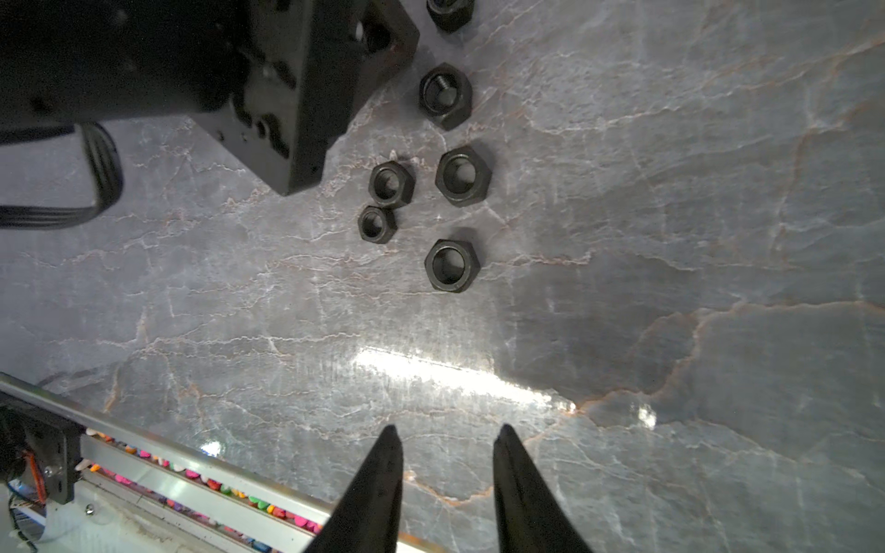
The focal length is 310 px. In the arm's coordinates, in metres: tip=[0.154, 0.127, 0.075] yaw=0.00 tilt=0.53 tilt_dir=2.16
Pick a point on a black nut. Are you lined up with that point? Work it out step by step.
Black nut: at (450, 261)
Where the gripper would land: (484, 375)
Gap right in the picture ≈ -0.017 m
Gap up in the picture ≈ 0.054 m
Picture right, in the arm's axes = (cos(yaw), sin(yaw)) = (cos(0.00), sin(0.00)) = (1.000, 0.000)
Picture up, in the arm's axes = (-sin(yaw), cos(yaw)) = (0.000, 1.000)
Move = gap right · picture right + gap up · picture up = -0.017 · (1.000, 0.000) + 0.054 · (0.000, 1.000) = (-0.017, 0.054) m
New position = tip + move = (0.154, 0.127) + (-0.017, 0.054) = (0.137, 0.181) m
Distance to move = √((-0.017)² + 0.054²) = 0.057 m
Lined up (within 0.02 m)? 0.057 ≥ 0.02, so no
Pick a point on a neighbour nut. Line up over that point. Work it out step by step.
Neighbour nut: at (392, 181)
Where the gripper would land: (484, 375)
Gap right in the picture ≈ -0.050 m
Gap up in the picture ≈ 0.094 m
Picture right, in the arm's axes = (cos(yaw), sin(yaw)) = (cos(0.00), sin(0.00)) = (1.000, 0.000)
Picture up, in the arm's axes = (-sin(yaw), cos(yaw)) = (0.000, 1.000)
Move = gap right · picture right + gap up · picture up = -0.050 · (1.000, 0.000) + 0.094 · (0.000, 1.000) = (-0.050, 0.094) m
New position = tip + move = (0.154, 0.127) + (-0.050, 0.094) = (0.104, 0.221) m
Distance to move = √((-0.050)² + 0.094²) = 0.106 m
Lined up to begin with (within 0.02 m)? 0.106 ≥ 0.02, so no
